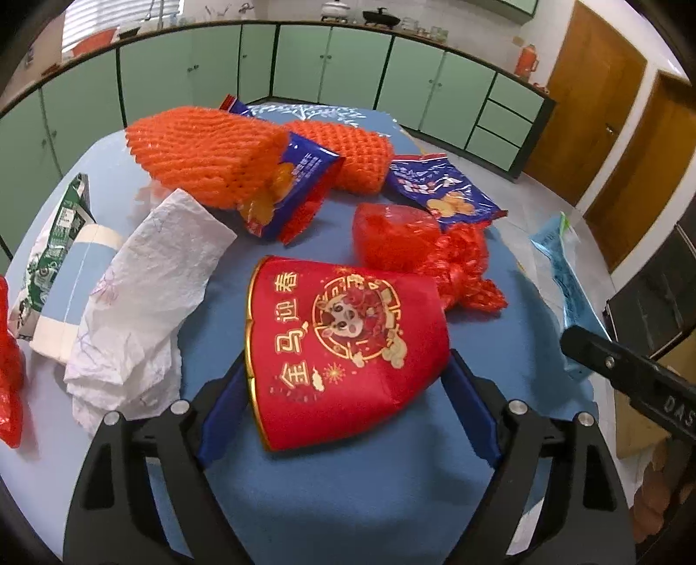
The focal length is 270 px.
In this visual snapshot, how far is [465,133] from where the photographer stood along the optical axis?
1570 mm

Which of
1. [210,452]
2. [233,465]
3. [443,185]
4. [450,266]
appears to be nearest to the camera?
[210,452]

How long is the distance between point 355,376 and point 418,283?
4.7 cm

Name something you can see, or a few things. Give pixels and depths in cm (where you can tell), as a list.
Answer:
- flattened blue-and-white carton (65, 296)
- red paper cup (343, 343): 9.9 cm
- crumpled white paper towel (144, 304): 8.8 cm
- crinkled red plastic bag (417, 252): 13.8 cm
- shiny blue snack wrapper (291, 195): 15.9 cm
- blue cloth-covered tabletop (391, 486): 9.7 cm

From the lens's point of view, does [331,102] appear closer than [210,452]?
No

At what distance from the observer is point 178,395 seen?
98mm

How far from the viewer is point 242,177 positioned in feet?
0.389

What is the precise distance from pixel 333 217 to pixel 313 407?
0.146m

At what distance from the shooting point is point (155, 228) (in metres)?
0.096

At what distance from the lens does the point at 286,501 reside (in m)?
0.085

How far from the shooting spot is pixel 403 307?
10.5 cm

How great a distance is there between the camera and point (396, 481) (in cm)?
9.9

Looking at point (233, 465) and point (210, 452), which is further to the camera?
point (233, 465)

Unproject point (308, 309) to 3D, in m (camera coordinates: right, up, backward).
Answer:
(-0.017, -0.010, -0.104)

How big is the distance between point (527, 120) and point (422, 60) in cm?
83.0

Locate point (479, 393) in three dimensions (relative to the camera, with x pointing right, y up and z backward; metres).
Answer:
(0.045, -0.038, -0.080)

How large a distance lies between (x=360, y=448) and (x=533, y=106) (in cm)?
209.0

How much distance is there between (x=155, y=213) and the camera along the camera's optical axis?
9.6 centimetres
